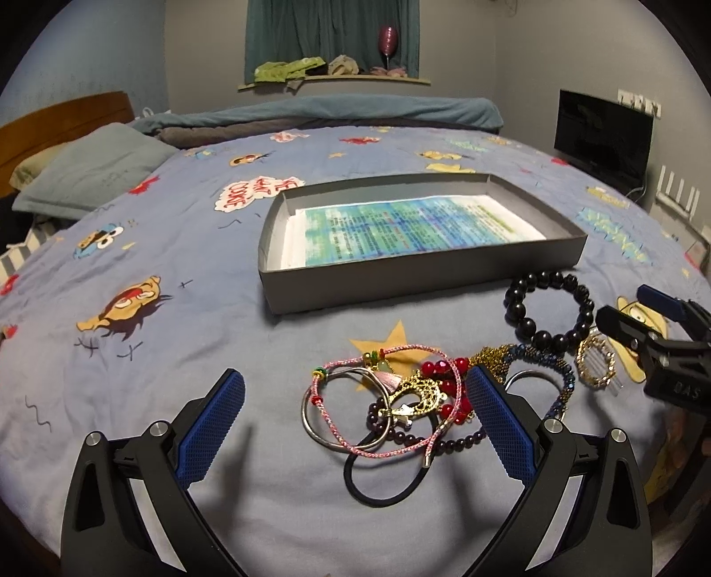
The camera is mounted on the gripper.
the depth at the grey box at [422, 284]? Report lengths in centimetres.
18.9 centimetres, roughly.

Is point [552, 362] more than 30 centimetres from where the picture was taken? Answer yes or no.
No.

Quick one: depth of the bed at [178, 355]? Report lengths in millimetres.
I'd estimate 152 millimetres.

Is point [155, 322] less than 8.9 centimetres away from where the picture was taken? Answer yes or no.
No.

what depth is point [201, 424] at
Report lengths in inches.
2.8 inches from the camera.

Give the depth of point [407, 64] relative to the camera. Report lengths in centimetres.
Estimated at 176.1 centimetres.

